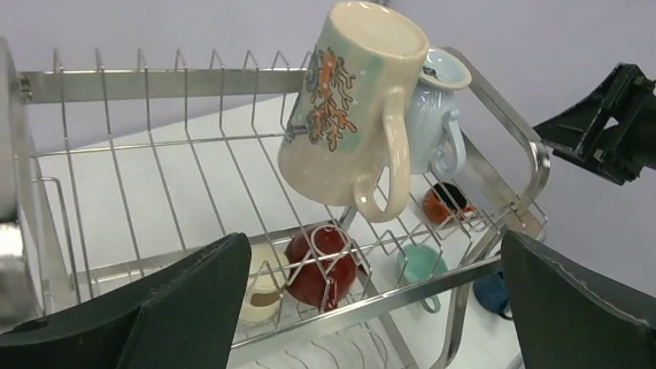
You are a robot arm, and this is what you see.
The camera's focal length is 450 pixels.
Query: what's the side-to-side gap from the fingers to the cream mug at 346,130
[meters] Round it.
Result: The sideways correction needed to align the end effector with the cream mug at 346,130 is 0.02 meters left.
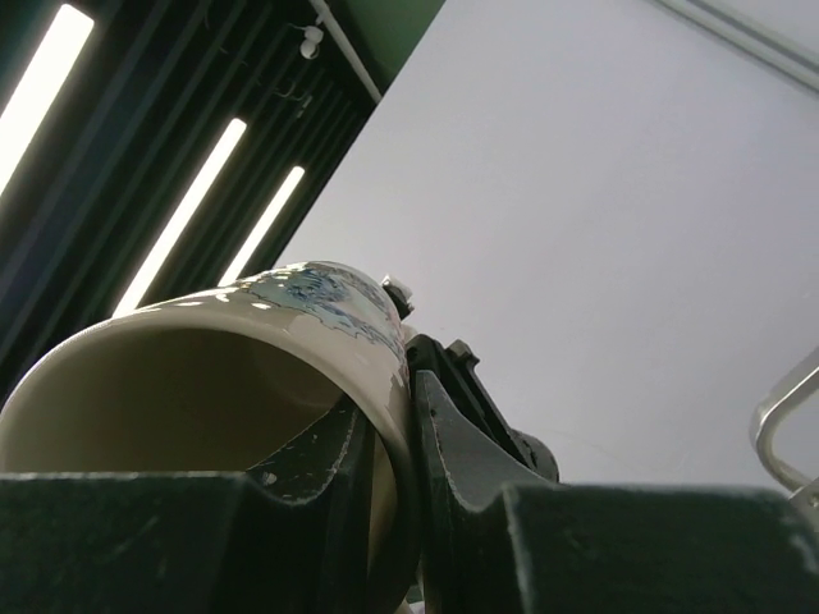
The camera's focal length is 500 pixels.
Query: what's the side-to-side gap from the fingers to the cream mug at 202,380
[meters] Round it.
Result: The sideways correction needed to align the end effector with the cream mug at 202,380 is 0.06 meters left.
